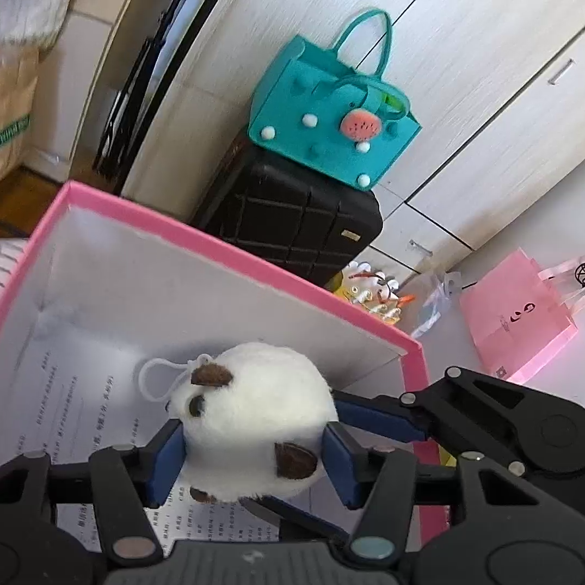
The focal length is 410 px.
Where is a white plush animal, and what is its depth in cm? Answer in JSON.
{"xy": [254, 430], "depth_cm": 14.6}
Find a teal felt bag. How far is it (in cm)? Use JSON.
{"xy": [330, 115], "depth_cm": 64.2}
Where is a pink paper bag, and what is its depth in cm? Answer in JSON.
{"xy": [515, 321], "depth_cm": 86.9}
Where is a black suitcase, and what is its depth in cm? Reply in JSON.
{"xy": [292, 223], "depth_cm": 80.4}
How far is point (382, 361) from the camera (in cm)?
23.3
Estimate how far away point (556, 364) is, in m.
0.78
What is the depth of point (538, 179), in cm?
87.9
